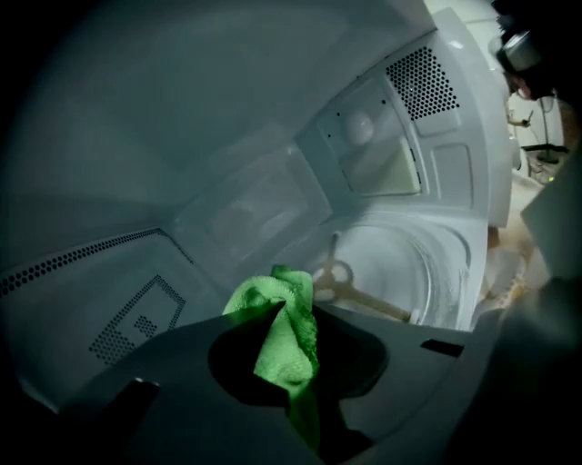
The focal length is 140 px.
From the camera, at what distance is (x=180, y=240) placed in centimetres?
19.3

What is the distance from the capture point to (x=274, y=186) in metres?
0.257

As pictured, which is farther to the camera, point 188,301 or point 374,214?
point 374,214

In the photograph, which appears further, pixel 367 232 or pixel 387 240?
pixel 367 232

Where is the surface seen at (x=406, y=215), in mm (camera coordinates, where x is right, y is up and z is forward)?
(154, 24, 155)

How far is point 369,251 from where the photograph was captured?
0.160 meters

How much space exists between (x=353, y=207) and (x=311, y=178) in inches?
4.29

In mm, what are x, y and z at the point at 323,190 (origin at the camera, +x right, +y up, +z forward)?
(67, 95, 290)

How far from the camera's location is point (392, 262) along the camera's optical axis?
5.11 inches

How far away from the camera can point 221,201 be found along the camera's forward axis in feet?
0.719

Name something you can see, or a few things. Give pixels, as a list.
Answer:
- bunched green cloth (283, 350)
- round glass plate (409, 262)

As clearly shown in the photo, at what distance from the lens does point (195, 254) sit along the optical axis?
208mm

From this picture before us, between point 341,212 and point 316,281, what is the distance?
6.64 inches

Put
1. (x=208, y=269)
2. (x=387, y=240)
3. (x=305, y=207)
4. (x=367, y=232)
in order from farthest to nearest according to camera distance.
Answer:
(x=305, y=207) > (x=208, y=269) > (x=367, y=232) > (x=387, y=240)

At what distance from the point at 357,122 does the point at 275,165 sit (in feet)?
0.535

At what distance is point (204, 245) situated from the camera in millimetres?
215

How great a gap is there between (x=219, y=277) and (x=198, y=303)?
0.219 ft

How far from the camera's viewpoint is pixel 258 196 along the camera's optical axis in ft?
0.815
